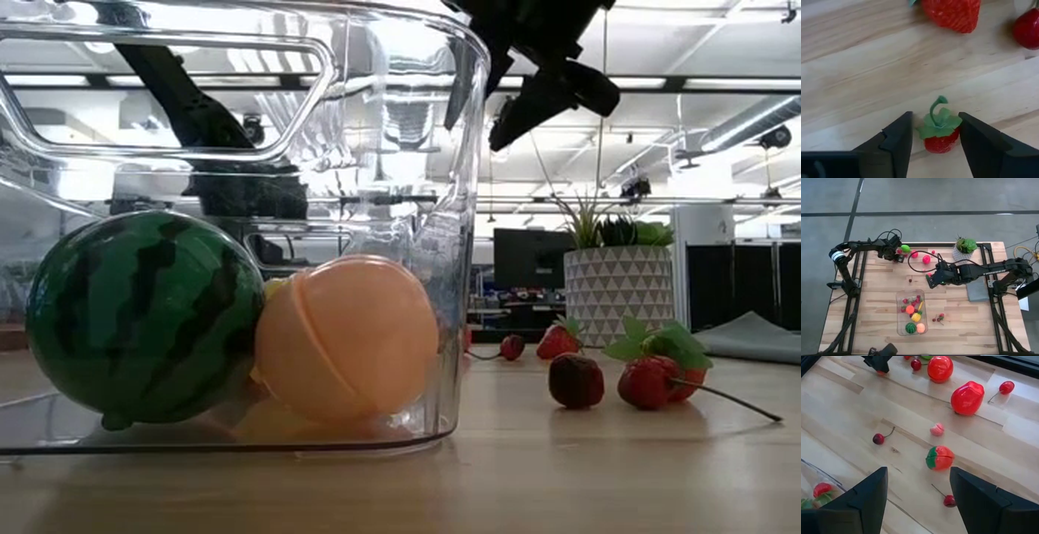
the cherry at (879, 438) left-right relation to gripper: left
tool tip to the cherry at (879, 438) along axis: 215 mm
